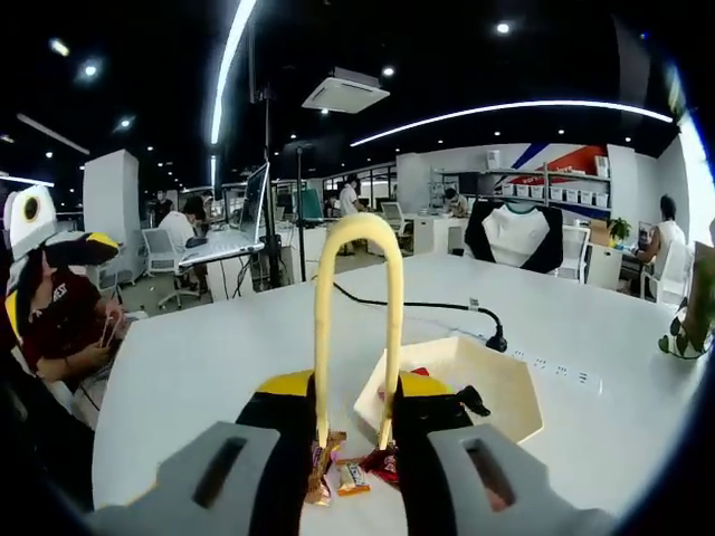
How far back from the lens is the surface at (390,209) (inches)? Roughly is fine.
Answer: 145
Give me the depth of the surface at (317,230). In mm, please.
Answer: 1976
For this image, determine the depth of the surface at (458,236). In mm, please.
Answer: 3450
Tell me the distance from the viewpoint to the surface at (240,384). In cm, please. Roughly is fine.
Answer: 26
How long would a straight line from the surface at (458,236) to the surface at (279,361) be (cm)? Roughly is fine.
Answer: 364
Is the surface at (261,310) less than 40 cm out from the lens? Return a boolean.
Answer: False
